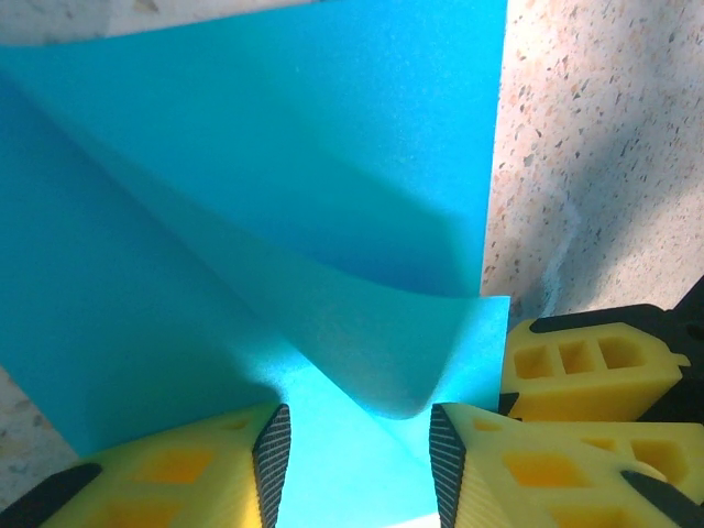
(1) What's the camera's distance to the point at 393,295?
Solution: It's about 9.4 cm away.
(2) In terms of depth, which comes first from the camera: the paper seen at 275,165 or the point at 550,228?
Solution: Should be the paper seen at 275,165.
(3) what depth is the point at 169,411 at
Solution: About 7.4 cm from the camera.
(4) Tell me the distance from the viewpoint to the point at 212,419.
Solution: Looks like 7.8 cm.
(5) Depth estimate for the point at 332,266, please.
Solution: Approximately 8.3 cm.
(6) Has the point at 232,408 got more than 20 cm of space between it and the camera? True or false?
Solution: false
